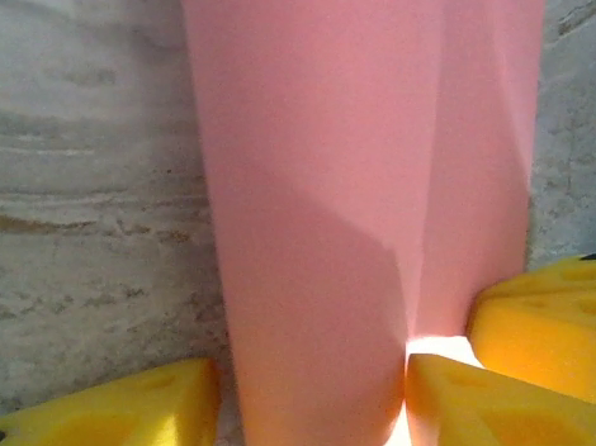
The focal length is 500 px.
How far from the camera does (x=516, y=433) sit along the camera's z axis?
7.3 cm

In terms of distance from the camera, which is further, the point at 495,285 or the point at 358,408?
the point at 495,285

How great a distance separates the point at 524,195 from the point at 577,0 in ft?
0.163

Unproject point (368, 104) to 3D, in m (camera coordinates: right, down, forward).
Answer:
(0.012, -0.020, 0.084)

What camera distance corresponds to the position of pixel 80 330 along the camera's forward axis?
7.9cm

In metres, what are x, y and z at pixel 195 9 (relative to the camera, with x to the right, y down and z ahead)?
(-0.015, -0.031, 0.071)

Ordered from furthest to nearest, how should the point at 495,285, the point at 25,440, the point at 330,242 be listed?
the point at 495,285 → the point at 330,242 → the point at 25,440

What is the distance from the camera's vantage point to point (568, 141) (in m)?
0.133

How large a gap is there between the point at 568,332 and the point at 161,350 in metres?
0.083

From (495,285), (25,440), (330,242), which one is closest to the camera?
(25,440)

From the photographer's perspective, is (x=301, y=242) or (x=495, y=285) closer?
(x=301, y=242)

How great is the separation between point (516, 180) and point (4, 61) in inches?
4.41

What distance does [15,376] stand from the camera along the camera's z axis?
3.00 inches

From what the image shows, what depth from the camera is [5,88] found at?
6.4 centimetres

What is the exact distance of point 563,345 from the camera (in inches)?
4.19

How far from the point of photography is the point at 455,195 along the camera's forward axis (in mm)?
112

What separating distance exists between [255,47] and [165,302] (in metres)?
0.045

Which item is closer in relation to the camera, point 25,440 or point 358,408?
point 25,440

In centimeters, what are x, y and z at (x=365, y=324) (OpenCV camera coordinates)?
(1.3, 1.9, 9.3)

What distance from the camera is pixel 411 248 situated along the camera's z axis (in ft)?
0.345

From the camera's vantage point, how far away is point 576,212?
14.5 centimetres

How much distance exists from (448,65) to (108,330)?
0.264 feet
